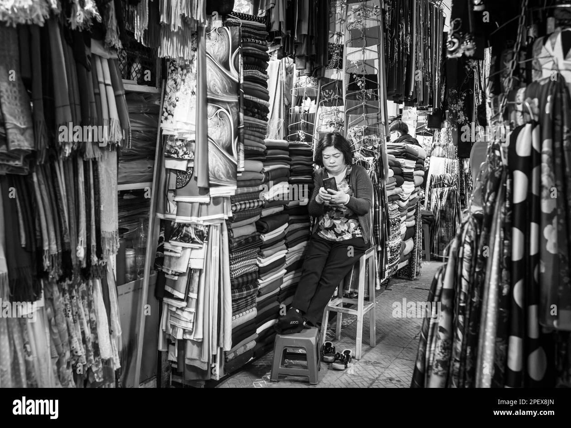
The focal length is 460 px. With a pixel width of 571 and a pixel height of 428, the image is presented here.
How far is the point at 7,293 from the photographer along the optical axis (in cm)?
166

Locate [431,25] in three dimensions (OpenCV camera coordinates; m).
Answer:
(1.58, -2.04, 4.96)

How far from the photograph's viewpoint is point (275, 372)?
3011mm

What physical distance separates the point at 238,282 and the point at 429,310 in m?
1.53

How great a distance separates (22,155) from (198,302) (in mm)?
1390

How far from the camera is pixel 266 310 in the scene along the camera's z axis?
347 centimetres

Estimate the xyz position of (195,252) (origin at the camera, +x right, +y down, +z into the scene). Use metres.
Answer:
(-0.54, 0.23, 2.72)

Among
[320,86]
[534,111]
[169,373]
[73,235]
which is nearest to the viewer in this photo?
[534,111]

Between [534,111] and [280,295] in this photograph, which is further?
[280,295]

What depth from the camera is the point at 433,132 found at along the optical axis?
263 inches

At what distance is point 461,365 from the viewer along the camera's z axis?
65.1 inches

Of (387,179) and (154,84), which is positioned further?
(387,179)

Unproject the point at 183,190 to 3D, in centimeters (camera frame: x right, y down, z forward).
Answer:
(-61, -14, 271)

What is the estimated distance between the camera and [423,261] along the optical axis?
680cm

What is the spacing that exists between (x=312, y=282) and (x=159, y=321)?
111cm

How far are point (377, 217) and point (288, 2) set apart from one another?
1940mm

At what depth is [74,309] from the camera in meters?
2.02

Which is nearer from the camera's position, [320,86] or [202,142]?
[202,142]

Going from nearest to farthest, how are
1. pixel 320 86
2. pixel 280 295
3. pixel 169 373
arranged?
pixel 169 373
pixel 280 295
pixel 320 86

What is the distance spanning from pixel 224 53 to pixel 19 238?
154 centimetres

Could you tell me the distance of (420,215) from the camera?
19.3 ft
